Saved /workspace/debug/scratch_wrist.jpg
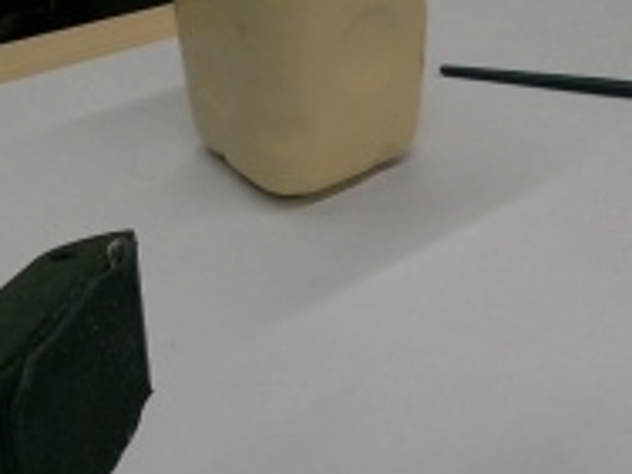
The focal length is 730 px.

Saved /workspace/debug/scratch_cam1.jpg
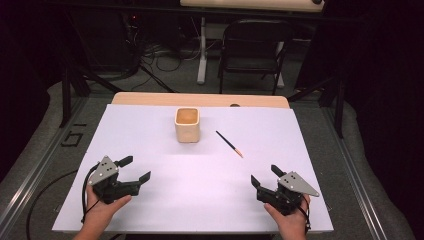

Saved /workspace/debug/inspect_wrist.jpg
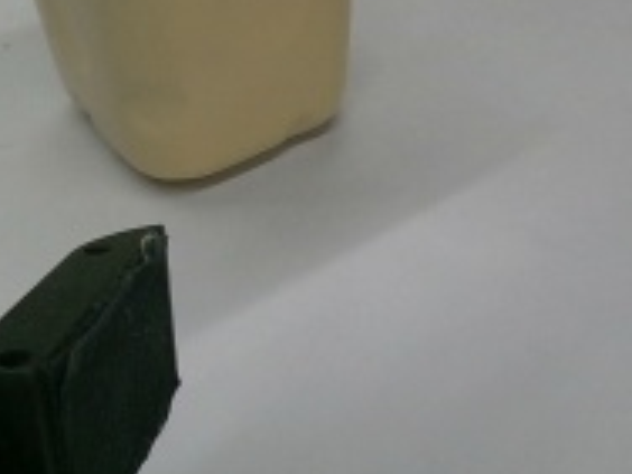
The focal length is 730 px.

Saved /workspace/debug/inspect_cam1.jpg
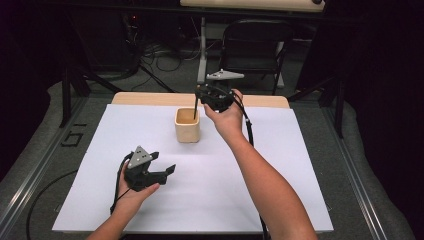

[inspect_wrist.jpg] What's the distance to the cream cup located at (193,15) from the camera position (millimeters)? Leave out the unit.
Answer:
202
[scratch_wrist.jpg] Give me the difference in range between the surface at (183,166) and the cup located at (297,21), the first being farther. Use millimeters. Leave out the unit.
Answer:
77
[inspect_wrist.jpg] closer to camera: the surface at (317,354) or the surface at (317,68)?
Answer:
surface at (317,354)
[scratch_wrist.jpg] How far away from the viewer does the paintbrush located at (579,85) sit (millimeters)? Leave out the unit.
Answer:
392
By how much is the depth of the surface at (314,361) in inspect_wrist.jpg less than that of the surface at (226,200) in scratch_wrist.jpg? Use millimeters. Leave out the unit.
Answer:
116
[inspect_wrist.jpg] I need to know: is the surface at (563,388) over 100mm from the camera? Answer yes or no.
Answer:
Yes
